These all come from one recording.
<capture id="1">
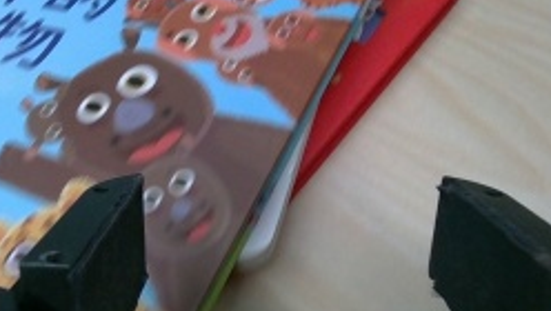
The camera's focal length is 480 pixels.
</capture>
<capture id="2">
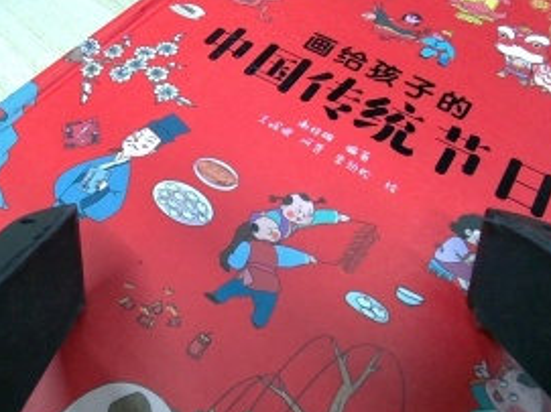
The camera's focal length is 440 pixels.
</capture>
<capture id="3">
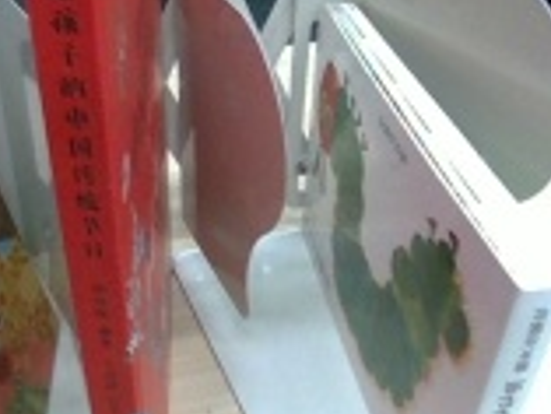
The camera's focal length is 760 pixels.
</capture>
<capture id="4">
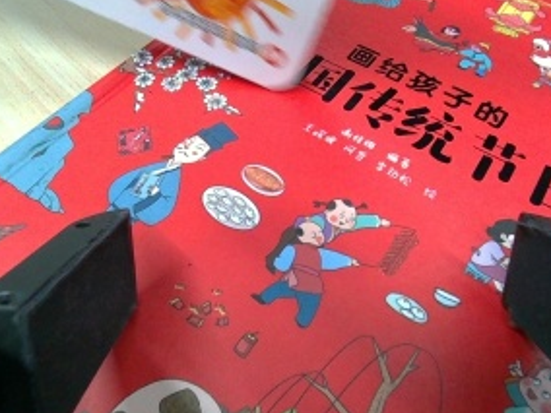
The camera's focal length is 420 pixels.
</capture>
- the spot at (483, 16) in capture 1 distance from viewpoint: 213 mm
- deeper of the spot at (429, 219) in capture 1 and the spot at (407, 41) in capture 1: the spot at (407, 41) in capture 1
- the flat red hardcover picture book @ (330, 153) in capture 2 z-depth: 121 mm
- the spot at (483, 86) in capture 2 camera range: 139 mm
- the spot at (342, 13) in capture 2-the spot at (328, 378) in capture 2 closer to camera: the spot at (328, 378) in capture 2
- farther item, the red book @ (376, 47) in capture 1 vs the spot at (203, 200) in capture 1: the red book @ (376, 47) in capture 1
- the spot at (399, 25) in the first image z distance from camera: 195 mm
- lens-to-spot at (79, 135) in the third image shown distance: 127 mm
